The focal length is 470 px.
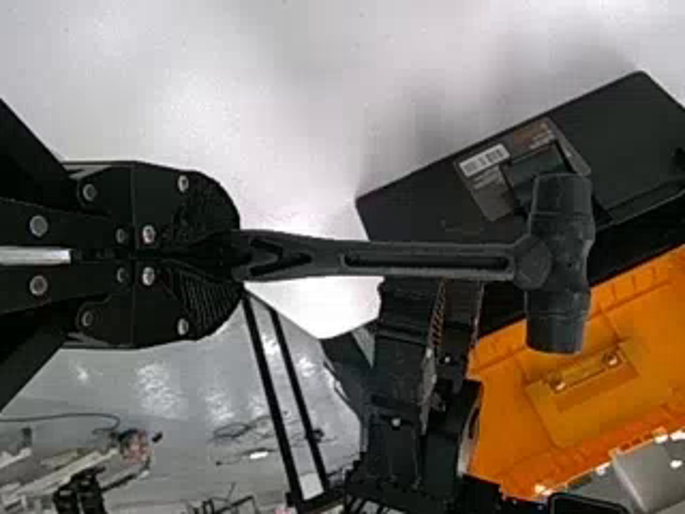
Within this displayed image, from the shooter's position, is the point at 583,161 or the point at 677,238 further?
the point at 677,238

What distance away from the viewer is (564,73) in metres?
0.42

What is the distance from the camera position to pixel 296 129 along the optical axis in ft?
1.24

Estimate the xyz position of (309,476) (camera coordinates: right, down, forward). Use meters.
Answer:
(-0.333, 2.279, 4.859)

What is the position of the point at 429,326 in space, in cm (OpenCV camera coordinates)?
(4.1, 3.2, 21.3)

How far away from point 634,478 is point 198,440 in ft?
19.89

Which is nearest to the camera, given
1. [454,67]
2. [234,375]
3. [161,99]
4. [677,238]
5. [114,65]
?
[114,65]

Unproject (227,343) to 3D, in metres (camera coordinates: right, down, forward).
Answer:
(-0.562, 0.432, 2.374)

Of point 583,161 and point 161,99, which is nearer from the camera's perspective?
point 161,99

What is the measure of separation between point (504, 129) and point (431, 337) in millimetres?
321

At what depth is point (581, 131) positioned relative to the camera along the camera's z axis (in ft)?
1.42

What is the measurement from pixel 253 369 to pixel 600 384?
96.72 inches

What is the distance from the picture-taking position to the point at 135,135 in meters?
0.34

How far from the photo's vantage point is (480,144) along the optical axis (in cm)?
46.6

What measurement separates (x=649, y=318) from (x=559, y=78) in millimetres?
317

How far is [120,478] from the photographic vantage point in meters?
3.41

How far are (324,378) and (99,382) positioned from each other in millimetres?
1564

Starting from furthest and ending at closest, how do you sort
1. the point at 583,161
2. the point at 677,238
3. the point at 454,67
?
the point at 677,238 → the point at 583,161 → the point at 454,67

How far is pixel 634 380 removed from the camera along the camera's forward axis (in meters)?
0.51

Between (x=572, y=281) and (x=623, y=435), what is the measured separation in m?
0.42

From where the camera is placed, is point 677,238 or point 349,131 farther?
point 677,238

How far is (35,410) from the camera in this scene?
7.715ft

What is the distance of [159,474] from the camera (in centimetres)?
375.4
